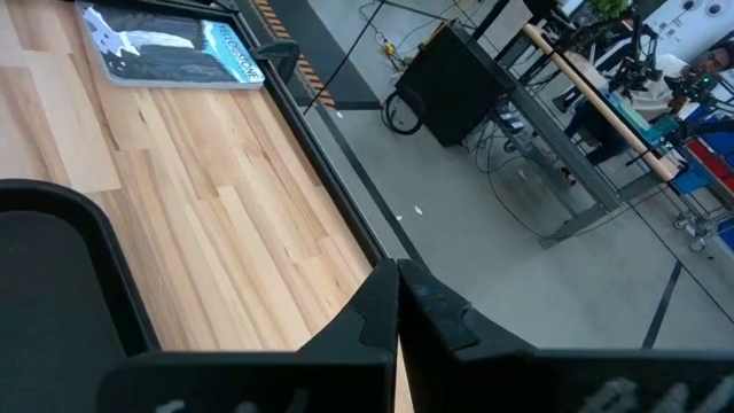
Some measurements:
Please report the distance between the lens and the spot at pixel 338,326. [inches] 2.6 in
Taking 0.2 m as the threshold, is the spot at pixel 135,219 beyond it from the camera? yes
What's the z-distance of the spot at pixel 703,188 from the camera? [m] 4.711 m
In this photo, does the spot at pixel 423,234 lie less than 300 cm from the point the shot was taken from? yes
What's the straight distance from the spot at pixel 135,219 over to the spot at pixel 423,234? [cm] 188.9 cm
